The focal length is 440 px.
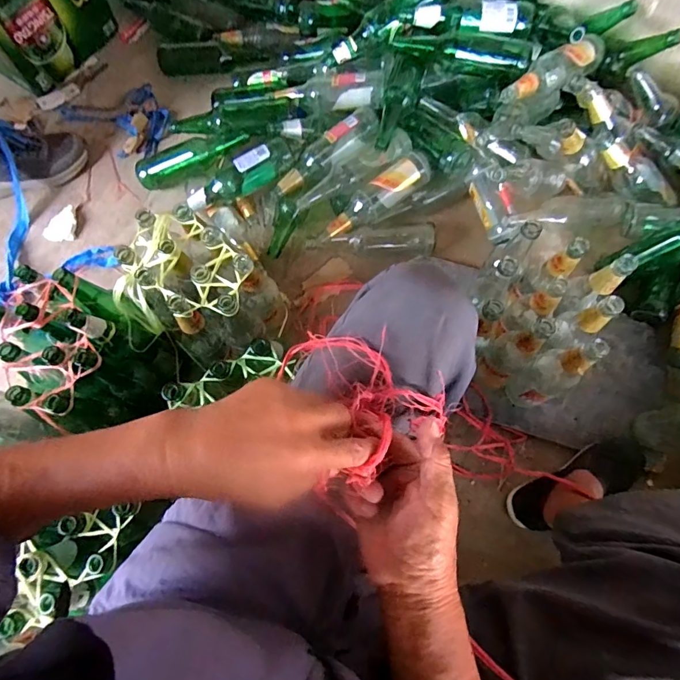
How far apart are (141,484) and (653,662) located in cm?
38.6

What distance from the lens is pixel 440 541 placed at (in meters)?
0.31

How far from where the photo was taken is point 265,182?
3.027 feet

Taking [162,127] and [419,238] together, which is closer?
[419,238]

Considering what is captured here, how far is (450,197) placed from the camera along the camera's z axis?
0.93 meters

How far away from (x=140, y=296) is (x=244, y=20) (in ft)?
2.67

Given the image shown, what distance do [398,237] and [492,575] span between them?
64.3 cm

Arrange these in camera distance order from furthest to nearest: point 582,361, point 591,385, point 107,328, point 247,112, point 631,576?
1. point 247,112
2. point 591,385
3. point 107,328
4. point 582,361
5. point 631,576

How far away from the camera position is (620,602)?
361 millimetres

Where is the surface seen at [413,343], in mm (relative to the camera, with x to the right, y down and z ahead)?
(65, 4, 392)

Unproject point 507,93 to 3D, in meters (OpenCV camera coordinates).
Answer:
(0.302, -0.444, 0.807)

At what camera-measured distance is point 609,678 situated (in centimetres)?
32.3

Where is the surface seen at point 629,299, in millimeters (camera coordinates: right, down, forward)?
(561, -78, 857)

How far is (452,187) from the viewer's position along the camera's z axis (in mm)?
918

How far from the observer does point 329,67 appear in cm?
93.5

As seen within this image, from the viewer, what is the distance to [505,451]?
31.12 inches

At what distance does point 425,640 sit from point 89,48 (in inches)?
55.28

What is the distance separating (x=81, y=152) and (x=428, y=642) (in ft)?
3.75

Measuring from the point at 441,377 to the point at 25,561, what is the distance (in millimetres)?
556

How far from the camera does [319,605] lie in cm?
35.1

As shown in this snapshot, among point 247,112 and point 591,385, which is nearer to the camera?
point 591,385

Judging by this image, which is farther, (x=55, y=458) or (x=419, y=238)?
(x=419, y=238)

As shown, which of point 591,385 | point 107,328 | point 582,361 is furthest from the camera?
point 591,385
